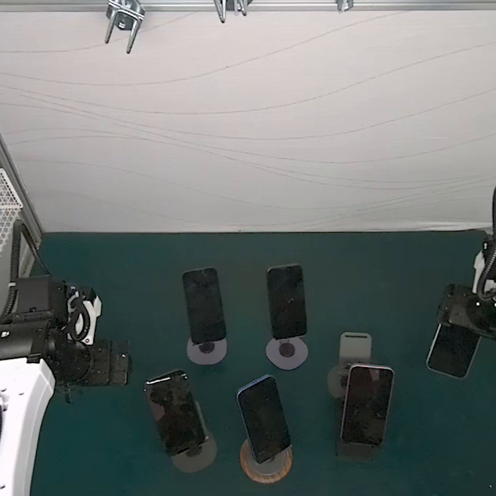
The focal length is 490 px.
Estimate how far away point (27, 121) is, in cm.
102.3
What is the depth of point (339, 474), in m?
0.870
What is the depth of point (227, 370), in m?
1.021
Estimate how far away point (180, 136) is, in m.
1.068
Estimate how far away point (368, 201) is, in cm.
122.6
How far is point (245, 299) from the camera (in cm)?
96.0
